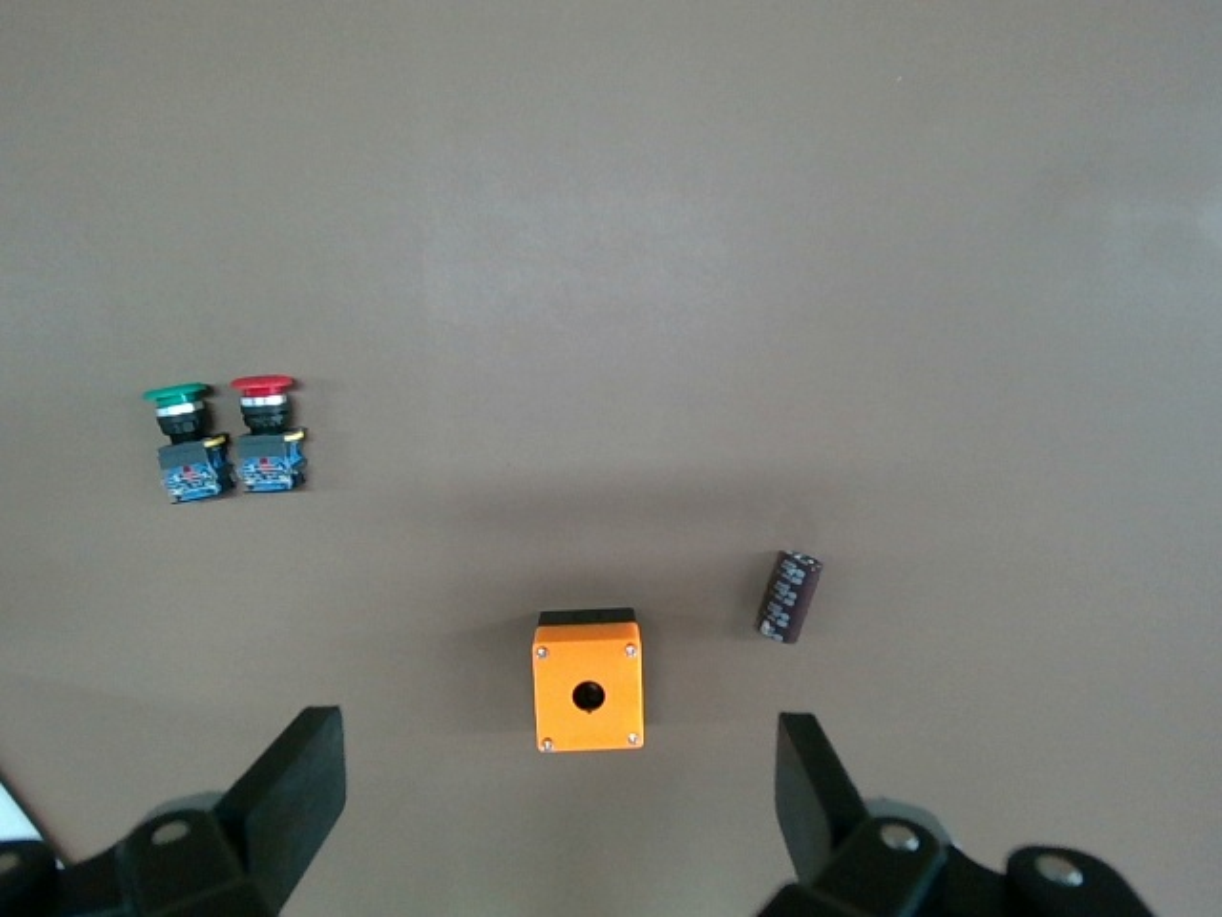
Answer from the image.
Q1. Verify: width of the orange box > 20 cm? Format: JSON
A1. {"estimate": false}

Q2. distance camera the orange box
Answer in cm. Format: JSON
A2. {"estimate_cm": 49.1}

